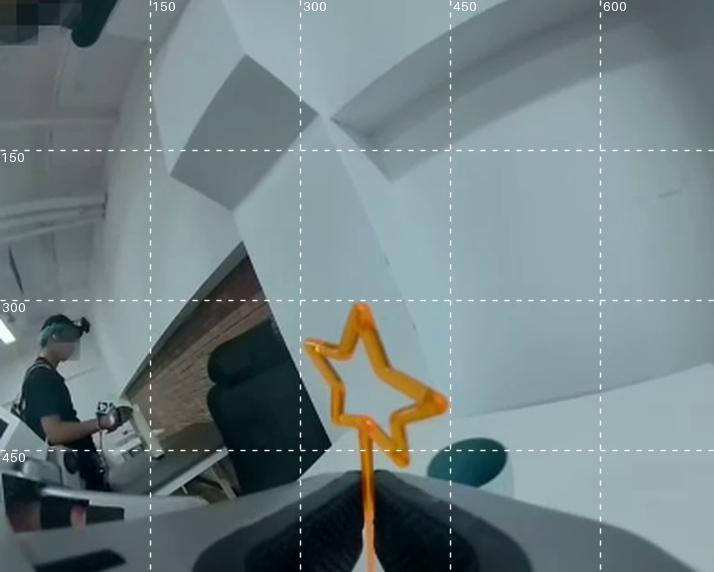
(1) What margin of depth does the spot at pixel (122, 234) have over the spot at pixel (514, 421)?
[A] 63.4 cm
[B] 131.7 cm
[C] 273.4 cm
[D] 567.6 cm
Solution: B
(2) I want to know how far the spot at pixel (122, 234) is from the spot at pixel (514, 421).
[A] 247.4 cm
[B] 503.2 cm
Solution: A
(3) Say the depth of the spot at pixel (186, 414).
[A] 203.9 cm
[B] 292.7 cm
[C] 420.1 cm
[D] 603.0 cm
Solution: A
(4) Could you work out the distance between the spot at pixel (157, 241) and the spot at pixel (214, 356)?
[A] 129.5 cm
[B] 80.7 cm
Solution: B
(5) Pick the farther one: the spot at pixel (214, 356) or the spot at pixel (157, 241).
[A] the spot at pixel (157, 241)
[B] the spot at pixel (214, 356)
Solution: A
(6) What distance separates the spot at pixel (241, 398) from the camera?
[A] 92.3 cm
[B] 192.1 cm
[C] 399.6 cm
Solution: A
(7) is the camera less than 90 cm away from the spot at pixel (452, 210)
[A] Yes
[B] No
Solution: A
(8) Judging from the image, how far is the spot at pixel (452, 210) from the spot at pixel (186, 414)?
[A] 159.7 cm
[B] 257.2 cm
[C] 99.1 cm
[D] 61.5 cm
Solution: B
